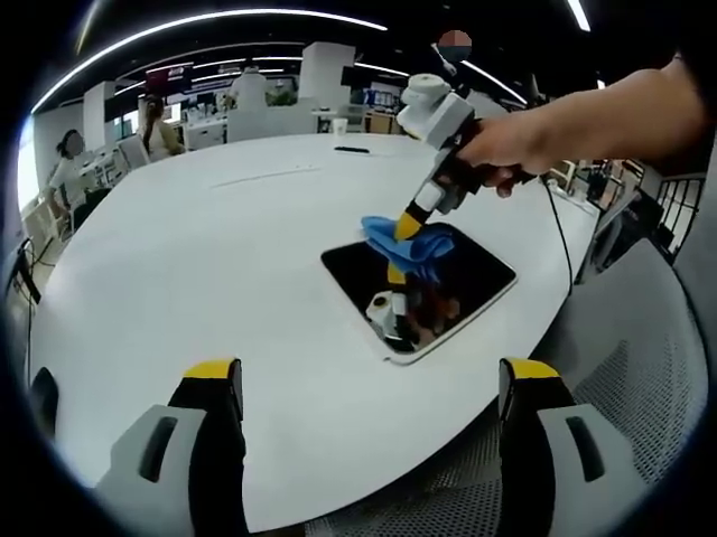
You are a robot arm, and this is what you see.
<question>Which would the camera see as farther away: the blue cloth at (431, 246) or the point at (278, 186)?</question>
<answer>The point at (278, 186).</answer>
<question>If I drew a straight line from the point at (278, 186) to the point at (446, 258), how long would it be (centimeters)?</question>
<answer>38.5 centimeters.</answer>
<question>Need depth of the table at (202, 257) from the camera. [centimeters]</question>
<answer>26.9 centimeters.</answer>
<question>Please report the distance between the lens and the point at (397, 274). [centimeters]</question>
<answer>27.6 centimeters.</answer>
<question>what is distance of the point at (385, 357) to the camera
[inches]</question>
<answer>7.7 inches.</answer>
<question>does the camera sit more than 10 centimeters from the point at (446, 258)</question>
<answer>Yes.</answer>
